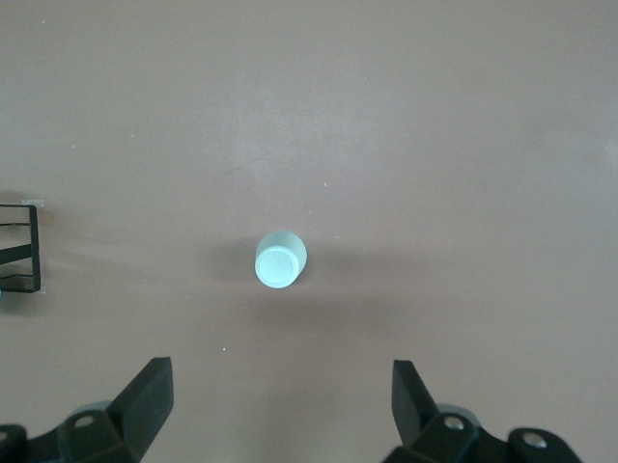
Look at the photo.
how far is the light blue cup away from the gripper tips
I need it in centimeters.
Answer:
31.3
